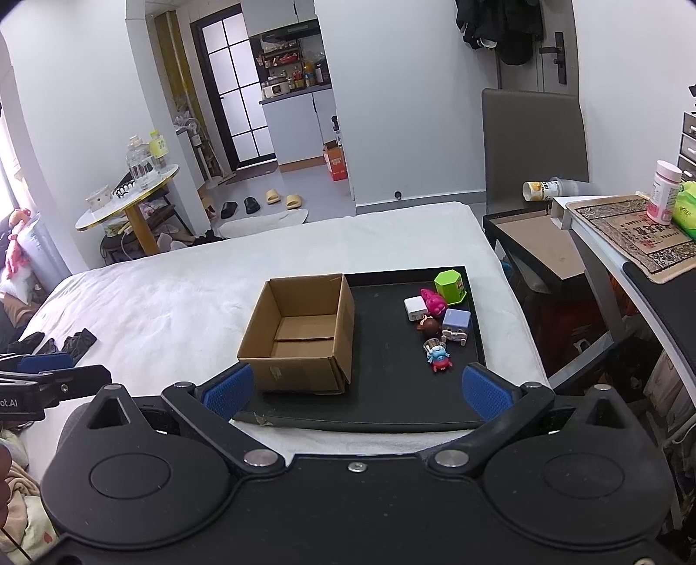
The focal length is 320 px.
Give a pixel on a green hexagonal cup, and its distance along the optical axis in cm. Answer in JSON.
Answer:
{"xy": [450, 284], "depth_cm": 58.1}

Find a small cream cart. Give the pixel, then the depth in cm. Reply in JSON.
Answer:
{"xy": [455, 336], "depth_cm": 52.9}

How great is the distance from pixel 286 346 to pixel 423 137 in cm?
152.6

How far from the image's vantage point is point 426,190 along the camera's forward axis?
6.145ft

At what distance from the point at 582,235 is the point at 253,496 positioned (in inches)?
19.45

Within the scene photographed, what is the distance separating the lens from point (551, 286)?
60.4cm

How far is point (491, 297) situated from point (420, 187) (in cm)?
141.7

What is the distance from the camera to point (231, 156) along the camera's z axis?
328.9 centimetres

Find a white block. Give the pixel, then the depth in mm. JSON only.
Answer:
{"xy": [415, 307], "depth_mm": 593}

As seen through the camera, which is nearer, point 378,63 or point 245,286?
point 245,286

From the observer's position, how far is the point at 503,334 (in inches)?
20.71

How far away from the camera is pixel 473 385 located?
0.373ft

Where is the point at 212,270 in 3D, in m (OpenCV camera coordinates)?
(-0.430, -0.051, 0.899)

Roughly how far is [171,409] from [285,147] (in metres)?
3.154

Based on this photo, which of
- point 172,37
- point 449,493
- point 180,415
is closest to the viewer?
point 449,493

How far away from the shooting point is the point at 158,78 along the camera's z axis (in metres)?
1.522

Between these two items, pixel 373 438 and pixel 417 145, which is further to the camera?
pixel 417 145

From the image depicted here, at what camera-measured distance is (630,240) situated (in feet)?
1.032

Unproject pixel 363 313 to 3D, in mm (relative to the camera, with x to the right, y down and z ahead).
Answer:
(14, 50, 640)

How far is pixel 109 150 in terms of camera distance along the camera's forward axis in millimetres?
1539
